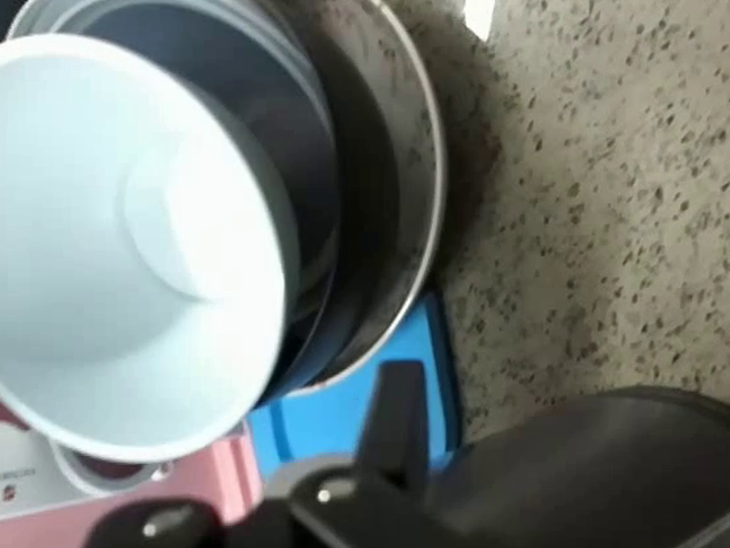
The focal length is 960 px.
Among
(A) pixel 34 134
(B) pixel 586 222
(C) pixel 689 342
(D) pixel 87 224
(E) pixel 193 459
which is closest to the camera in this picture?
(C) pixel 689 342

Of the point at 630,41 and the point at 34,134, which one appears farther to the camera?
the point at 34,134

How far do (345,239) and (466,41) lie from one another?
102 mm

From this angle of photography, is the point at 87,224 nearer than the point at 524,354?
No

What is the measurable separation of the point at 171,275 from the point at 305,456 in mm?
97

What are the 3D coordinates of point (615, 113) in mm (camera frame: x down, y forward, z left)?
(-58, 340, -90)

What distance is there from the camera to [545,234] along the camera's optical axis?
1.177 feet

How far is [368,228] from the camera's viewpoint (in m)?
0.351

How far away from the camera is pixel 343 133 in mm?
339

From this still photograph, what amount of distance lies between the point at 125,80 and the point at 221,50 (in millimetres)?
36

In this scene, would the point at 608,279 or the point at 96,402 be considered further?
the point at 96,402

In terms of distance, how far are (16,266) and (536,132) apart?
203mm

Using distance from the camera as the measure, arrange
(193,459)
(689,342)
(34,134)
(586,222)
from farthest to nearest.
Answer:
1. (193,459)
2. (34,134)
3. (586,222)
4. (689,342)

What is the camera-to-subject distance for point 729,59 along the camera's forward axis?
0.313 m

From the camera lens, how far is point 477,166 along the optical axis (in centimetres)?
37.8

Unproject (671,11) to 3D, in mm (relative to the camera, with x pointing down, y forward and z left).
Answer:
(-91, 325, -106)

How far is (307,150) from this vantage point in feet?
1.082

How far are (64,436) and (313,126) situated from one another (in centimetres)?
14.8

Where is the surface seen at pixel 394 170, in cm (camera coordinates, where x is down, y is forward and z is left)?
(-3.9, 36.6, -1.2)

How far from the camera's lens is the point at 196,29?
0.356 metres

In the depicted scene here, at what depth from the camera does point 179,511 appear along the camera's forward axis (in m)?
0.111

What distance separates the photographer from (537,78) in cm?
36.0

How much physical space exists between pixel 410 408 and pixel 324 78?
222 mm
